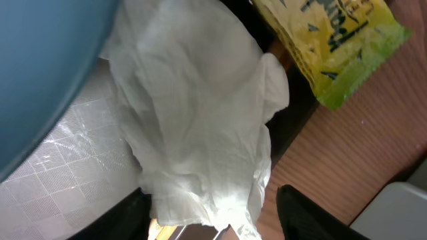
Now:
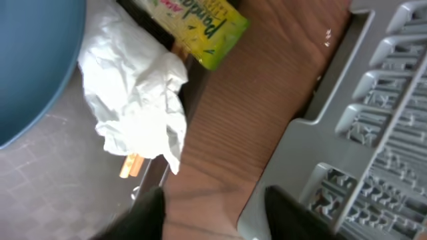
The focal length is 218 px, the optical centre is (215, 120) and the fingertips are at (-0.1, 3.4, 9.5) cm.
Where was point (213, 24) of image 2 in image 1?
[345, 27]
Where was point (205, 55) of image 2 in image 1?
[323, 79]
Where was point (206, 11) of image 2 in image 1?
[338, 3]
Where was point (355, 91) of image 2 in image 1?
out of view
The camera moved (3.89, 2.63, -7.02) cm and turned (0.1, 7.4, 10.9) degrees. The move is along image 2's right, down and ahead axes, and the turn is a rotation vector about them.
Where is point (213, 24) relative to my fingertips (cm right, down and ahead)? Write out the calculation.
In image 1: (345, 27)
Lens distortion: small
Without the rotation = (345, 27) rotated by (-0.1, -7.4, -10.9) degrees = (291, 14)
Disparity in x = 291 - 213 = 78 px
Pixels from centre = 291 - 215 = 76 px
Depth = (focal length * move right - pixels from centre * move ahead) / disparity = (218 * 3.89 - 76 * (-7.02)) / 78 = (848.02 - (-533.52)) / 78 = 1381.54 / 78 = 17.7 cm
Right of the camera = (x - centre x) * depth / focal length = (213 - 215) * 17.7 / 218 = -0.2 cm
Down from the camera = (y - centre y) * depth / focal length = (24 - 120) * 17.7 / 218 = -7.8 cm
Offset = (right, down, depth) - fingertips = (-0.2, -7.8, 17.7) - (-0.1, 3.4, 9.5) = (-0.1, -11.2, 8.2) cm
If I closed now, would that point be between the fingertips? no
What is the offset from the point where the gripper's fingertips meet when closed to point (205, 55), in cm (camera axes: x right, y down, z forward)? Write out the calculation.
In image 1: (323, 79)
Lens distortion: small
Without the rotation = (323, 79) rotated by (-0.1, -7.4, -10.9) degrees = (281, 65)
Disparity in x = 281 - 205 = 76 px
Pixels from centre = 281 - 215 = 66 px
Depth = (focal length * move right - pixels from centre * move ahead) / disparity = (218 * 3.89 - 66 * (-7.02)) / 76 = (848.02 - (-463.32)) / 76 = 1311.34 / 76 = 17.3 cm
Right of the camera = (x - centre x) * depth / focal length = (205 - 215) * 17.3 / 218 = -0.8 cm
Down from the camera = (y - centre y) * depth / focal length = (55 - 120) * 17.3 / 218 = -5.2 cm
Offset = (right, down, depth) - fingertips = (-0.8, -5.2, 17.3) - (-0.1, 3.4, 9.5) = (-0.7, -8.6, 7.8) cm
If I closed now, would that point be between the fingertips? no
